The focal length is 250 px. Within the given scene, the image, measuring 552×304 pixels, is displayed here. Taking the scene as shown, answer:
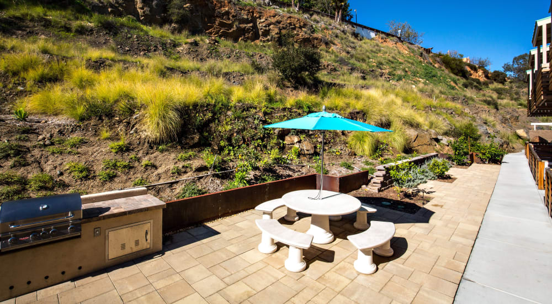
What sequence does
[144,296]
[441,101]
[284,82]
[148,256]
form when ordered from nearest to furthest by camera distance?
[144,296] → [148,256] → [284,82] → [441,101]

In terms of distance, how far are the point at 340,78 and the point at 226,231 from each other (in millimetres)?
14509

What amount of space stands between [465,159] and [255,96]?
949cm

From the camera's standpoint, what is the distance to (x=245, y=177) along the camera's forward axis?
5.35 m

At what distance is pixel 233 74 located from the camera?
1116cm

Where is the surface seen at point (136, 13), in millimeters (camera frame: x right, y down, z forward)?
(-8794, -8724, 15562)

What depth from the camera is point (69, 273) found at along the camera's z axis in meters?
2.52

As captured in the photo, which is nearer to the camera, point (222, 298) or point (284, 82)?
point (222, 298)

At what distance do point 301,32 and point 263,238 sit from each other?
74.5 ft

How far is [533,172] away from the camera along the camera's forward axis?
8117 mm

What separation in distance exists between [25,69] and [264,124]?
6.53 meters

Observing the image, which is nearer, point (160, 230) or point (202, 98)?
point (160, 230)

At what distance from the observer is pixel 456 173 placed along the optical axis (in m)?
9.10

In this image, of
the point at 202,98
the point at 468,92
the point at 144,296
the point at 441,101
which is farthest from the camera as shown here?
the point at 468,92

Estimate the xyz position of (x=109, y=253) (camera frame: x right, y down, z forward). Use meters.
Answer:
(-1.88, 1.15, 2.78)

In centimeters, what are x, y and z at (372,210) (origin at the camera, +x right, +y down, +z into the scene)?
(152, 92, 388)

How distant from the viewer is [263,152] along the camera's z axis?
6949mm

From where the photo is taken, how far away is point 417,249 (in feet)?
10.9

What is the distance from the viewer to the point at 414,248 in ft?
11.0

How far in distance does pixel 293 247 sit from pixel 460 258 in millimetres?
2131

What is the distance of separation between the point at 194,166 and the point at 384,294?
4084mm

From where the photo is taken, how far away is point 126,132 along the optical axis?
5613 mm

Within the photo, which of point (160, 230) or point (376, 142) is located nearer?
point (160, 230)
